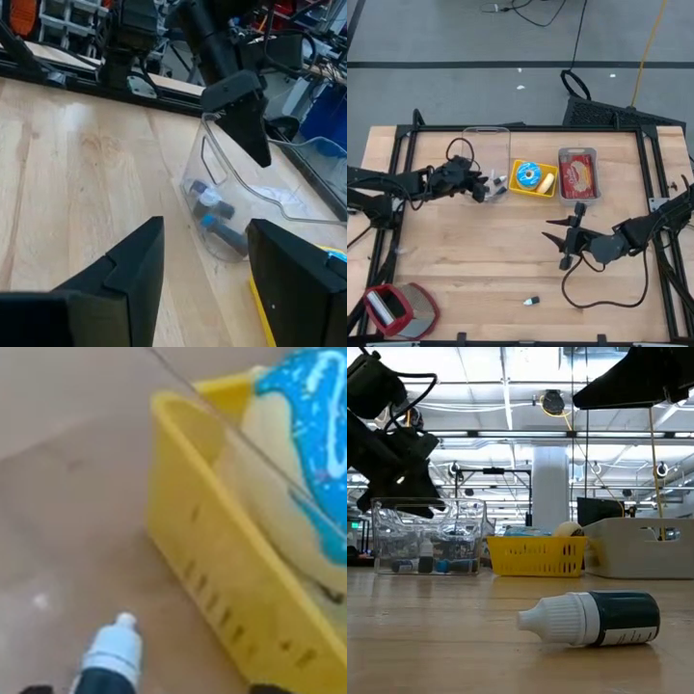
What distance is there between the yellow basket at (294, 613) and pixel (131, 617)?
Answer:
5.5cm
Which lies at the greater depth: pixel (335, 442) or pixel (142, 575)?
Answer:
pixel (142, 575)
The yellow basket at (294, 613) — depth?
Answer:
19.4cm
i need the depth for pixel (206, 484)
Answer:
20.8cm
Could you check if pixel (131, 617) is closer to the camera than 14cm? Write 1 for yes and 0 for no.
Answer:
0
Which is the more distant of pixel (168, 626) and pixel (283, 433)?
Answer:
pixel (168, 626)
How far back from the lens is pixel (239, 605)?
Answer:
21.9cm
